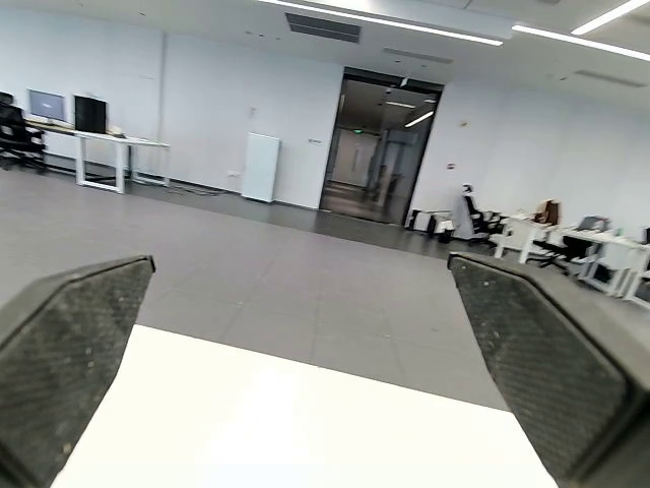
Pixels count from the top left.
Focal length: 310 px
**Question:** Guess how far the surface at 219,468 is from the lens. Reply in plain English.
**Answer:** Roughly 27.6 cm.

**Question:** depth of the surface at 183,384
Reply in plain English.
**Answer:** I'd estimate 35.9 cm.

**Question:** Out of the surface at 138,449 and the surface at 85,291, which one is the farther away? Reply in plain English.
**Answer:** The surface at 138,449 is farther.

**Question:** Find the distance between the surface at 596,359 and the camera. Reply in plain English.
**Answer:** The depth is 4.9 cm.

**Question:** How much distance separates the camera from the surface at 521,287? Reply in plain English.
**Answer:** The depth is 6.6 cm.

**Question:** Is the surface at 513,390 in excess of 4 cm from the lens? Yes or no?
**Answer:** yes

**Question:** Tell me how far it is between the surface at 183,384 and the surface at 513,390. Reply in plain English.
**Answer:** ~37.5 cm

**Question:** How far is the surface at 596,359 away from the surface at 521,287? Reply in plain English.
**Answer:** Roughly 1.9 cm in a straight line.

